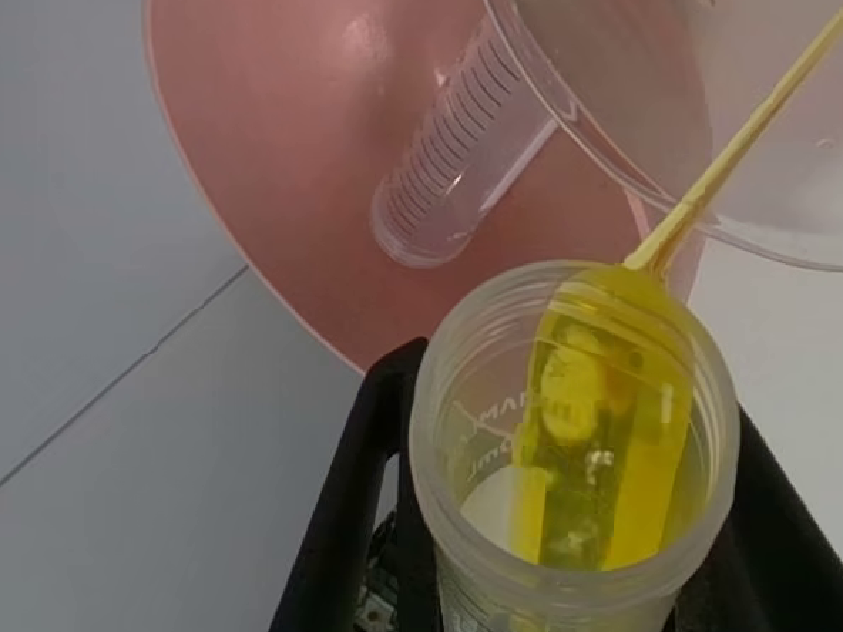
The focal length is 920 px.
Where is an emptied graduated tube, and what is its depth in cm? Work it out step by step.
Pixel: (486, 128)
Opposite edges: (420, 126), (512, 183)
Apparent size = √((512 - 420)² + (183 - 126)²) = 108 px
Actual size ≈ 2.7 cm
Distance from the camera = focal length · actual size / apparent size = 920 · 2.7 / 108 = 23.0 cm
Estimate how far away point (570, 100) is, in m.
0.121
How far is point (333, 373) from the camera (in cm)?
56.1
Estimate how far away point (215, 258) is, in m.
0.411
